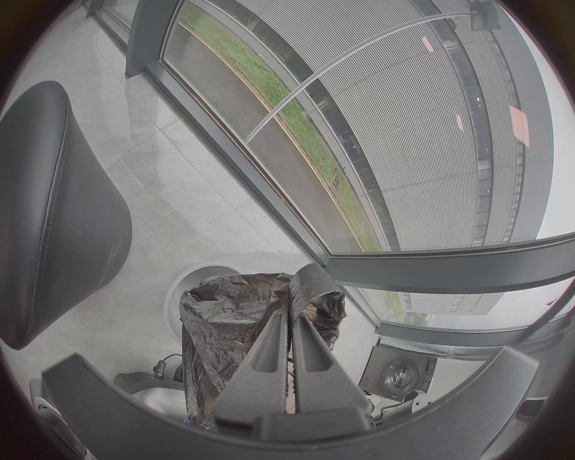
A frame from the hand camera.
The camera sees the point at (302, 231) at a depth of 78 centimeters.
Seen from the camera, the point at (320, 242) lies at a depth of 87 centimeters.
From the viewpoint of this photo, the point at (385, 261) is 67 centimeters away.
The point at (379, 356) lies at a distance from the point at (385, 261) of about 185 centimeters.
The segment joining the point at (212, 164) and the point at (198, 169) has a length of 6 centimeters.
